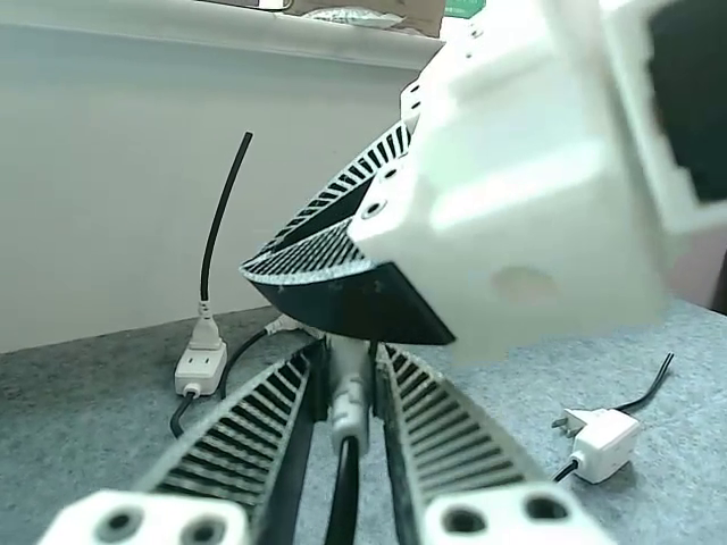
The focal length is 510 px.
camera to the surface at (100, 229) longer than camera to the white two-prong plug at pixel (347, 400)? True or false? -> True.
What's the depth to the surface at (236, 78) in cm? -> Approx. 43.4 cm.
If you stretched a string from the white two-prong plug at pixel (347, 400) straight to the surface at (236, 78), how long would it be in cm? -> Approx. 38.8 cm.
Say how far the surface at (369, 70) is from the surface at (314, 181). Answer in cm. -> Approx. 11.8 cm.
